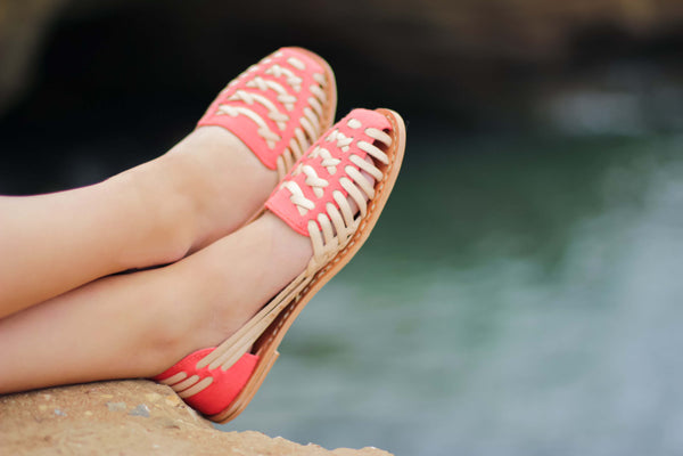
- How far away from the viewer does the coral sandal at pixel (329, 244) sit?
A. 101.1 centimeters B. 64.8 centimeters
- B. 64.8 centimeters
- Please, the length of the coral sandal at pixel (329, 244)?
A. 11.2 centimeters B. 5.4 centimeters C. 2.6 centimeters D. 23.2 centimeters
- D. 23.2 centimeters
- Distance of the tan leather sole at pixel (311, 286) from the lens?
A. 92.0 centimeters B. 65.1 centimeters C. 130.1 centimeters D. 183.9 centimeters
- B. 65.1 centimeters
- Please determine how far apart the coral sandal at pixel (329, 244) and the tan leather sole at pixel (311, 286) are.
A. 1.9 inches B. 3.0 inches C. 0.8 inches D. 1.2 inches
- D. 1.2 inches
